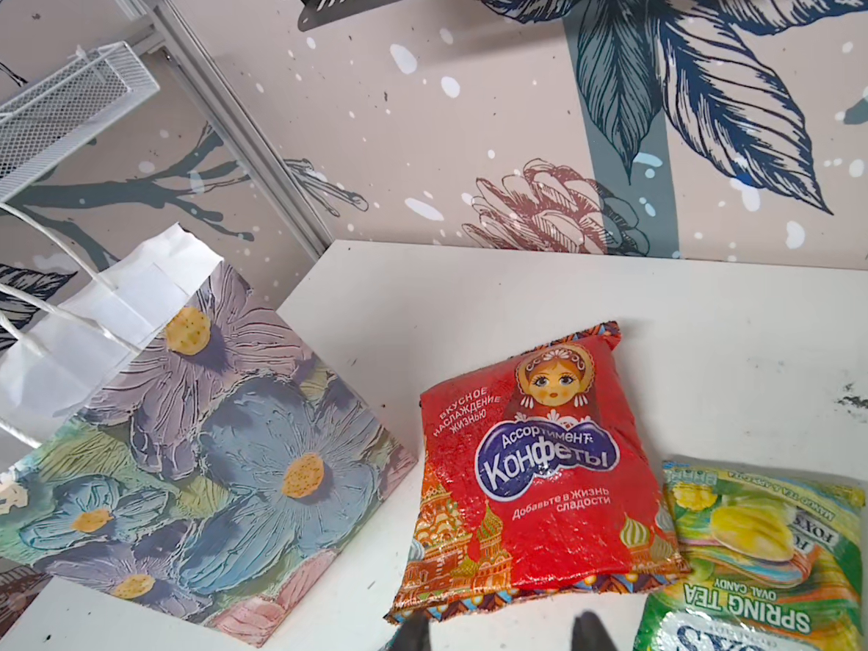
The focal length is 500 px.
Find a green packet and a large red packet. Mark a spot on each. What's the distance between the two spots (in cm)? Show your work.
Green packet: pixel (749, 638), depth ≈ 30.4 cm
Large red packet: pixel (543, 512), depth ≈ 36.9 cm
Gap across the image ≈ 13.2 cm
Depth gap = 36.9 - 30.4 = 6.5 cm
Total distance = sqrt(gap across the image^2 + depth gap^2) = sqrt(13.2^2 + 6.5^2) = 14.7 cm
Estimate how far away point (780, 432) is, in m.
0.402
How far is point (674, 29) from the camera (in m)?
0.417
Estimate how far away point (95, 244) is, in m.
0.655
